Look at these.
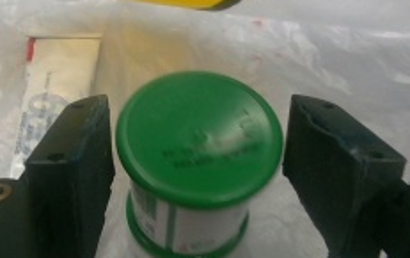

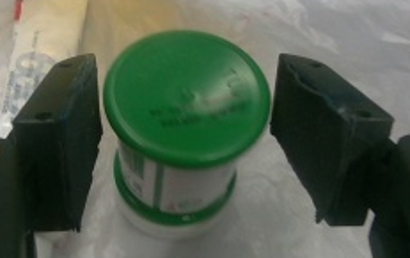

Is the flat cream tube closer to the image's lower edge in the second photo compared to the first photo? No.
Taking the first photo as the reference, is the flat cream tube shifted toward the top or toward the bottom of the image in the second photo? Toward the top.
